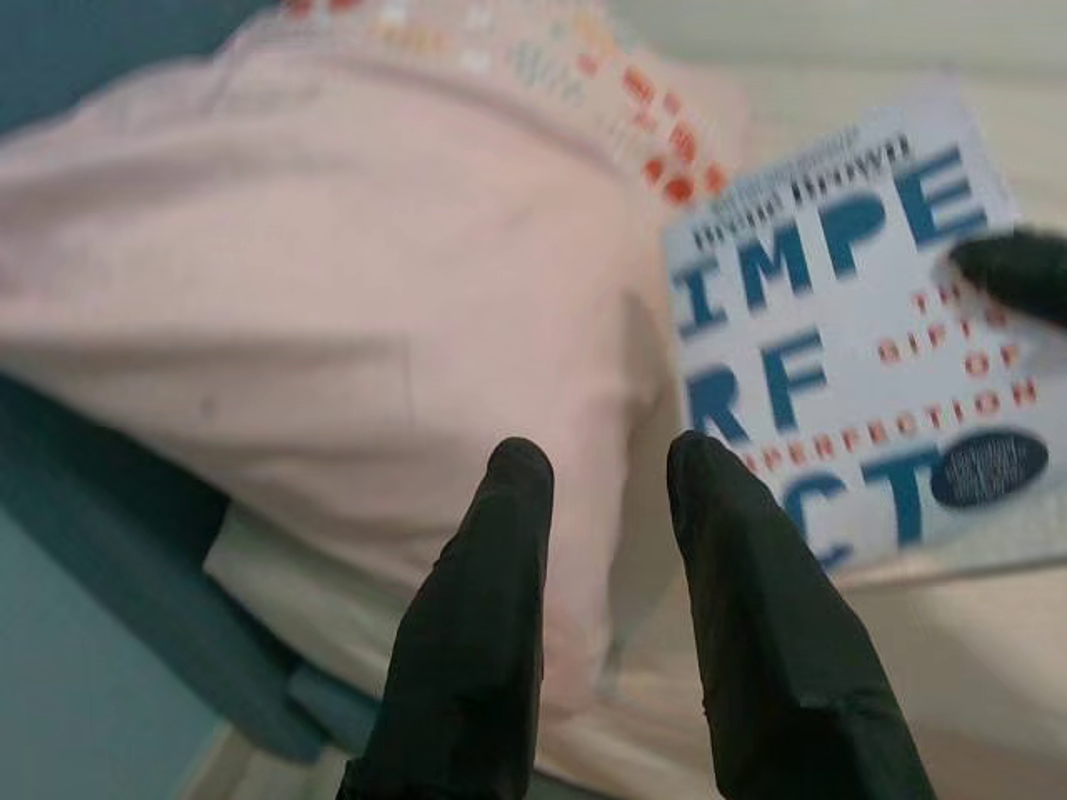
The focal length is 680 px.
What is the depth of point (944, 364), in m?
0.24
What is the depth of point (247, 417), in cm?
28.3
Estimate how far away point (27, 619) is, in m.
0.46
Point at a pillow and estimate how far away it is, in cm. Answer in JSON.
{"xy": [305, 267], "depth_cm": 28.5}
